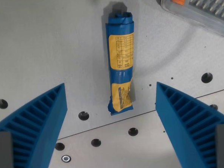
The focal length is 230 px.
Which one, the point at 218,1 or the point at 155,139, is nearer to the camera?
the point at 218,1

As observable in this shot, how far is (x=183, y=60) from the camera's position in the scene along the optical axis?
35.1 cm

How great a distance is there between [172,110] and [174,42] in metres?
0.238

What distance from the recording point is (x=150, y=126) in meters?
0.404

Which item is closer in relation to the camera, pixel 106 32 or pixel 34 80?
pixel 106 32

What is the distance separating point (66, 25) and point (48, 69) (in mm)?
75

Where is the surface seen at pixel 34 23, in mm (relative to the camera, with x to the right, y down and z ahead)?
(-108, -85, 320)

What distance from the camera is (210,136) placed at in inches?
3.86

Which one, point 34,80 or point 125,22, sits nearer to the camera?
point 125,22

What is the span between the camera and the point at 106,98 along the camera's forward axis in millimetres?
377

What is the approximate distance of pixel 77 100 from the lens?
14.81 inches

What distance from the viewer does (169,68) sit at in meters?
0.357

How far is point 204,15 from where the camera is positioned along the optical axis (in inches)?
12.12

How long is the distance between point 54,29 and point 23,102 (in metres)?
0.133

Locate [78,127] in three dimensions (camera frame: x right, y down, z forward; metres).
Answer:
(-0.058, 0.077, 0.399)

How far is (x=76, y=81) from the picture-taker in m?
0.361

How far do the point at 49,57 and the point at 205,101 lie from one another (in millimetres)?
264
